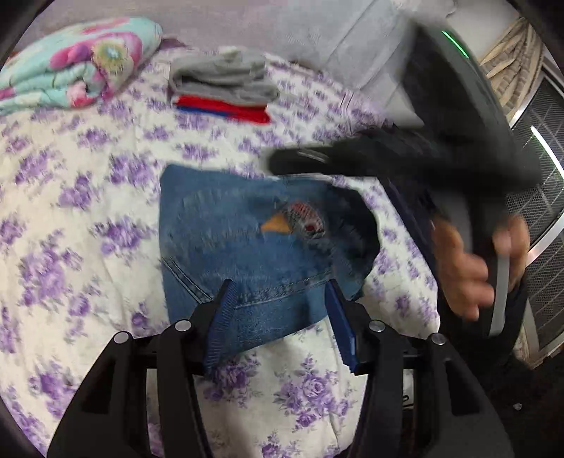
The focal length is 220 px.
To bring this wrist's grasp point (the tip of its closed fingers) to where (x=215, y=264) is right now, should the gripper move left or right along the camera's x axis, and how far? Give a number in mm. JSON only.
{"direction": "left", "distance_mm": 50}

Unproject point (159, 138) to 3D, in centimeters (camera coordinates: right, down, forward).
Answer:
(-17.7, -13.6, 26.1)

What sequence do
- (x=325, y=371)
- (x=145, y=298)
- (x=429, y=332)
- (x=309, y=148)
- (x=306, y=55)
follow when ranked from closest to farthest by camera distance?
(x=309, y=148), (x=145, y=298), (x=325, y=371), (x=429, y=332), (x=306, y=55)

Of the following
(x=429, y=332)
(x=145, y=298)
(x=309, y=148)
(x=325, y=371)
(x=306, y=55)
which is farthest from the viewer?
(x=306, y=55)

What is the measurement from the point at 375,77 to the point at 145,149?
0.982m

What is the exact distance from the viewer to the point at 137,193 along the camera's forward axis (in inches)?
7.79

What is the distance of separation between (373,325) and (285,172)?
0.097 meters

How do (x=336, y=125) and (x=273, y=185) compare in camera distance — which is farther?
(x=336, y=125)

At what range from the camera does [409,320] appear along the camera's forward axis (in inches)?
11.40

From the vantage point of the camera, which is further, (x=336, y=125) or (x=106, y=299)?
(x=336, y=125)

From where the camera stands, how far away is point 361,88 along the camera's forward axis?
2.525 ft

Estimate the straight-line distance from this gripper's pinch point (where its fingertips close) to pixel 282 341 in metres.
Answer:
0.087

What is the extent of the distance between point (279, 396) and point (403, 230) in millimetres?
483

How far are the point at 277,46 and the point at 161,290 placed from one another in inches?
30.17

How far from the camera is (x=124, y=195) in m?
0.187

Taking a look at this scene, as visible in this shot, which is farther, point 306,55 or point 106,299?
point 306,55

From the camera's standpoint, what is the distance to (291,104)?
58.2cm

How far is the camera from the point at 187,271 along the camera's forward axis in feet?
0.508

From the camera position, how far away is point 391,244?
40.8 cm

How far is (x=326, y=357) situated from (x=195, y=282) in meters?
0.148

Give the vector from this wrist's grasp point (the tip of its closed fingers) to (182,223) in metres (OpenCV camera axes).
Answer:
(-0.083, -0.041, 0.041)

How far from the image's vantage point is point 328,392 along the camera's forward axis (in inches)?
6.47

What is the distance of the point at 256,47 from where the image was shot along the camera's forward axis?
515 mm

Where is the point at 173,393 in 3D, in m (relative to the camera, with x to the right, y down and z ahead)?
(-0.031, 0.046, 0.043)

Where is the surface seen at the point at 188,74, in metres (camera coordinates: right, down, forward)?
(-0.167, -0.283, 0.289)

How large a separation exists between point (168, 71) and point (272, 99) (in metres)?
0.312

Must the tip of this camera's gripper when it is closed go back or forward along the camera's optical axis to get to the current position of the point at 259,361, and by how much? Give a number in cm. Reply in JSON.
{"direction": "forward", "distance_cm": 3.2}
